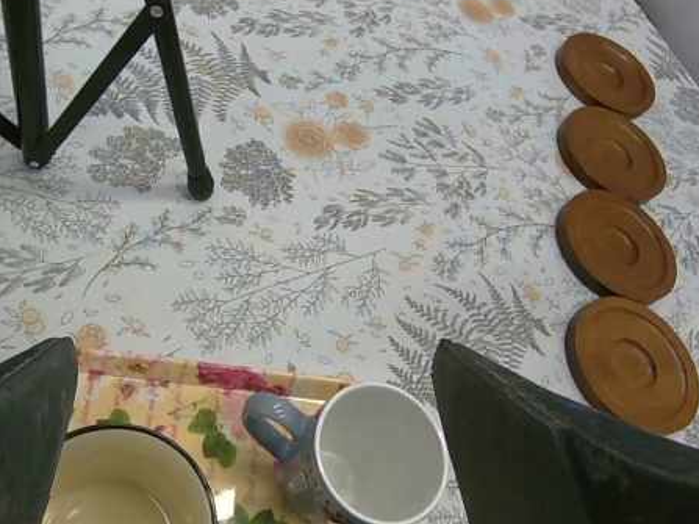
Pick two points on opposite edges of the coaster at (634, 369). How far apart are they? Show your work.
True size ≈ 11.1 cm
Edge pixels: (568, 331), (698, 396)
Size in pixels = √((698 - 568)² + (396 - 331)²) = 145 px
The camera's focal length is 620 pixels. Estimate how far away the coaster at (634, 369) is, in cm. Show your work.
Depth = focal length · true size / size in pixels = 620 · 11.1 / 145 = 47.5 cm
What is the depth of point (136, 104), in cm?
46.7
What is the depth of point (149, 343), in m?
0.382
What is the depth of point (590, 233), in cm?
51.3
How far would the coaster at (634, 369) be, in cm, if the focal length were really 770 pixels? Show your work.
Depth = focal length · true size / size in pixels = 770 · 11.1 / 145 = 58.9 cm
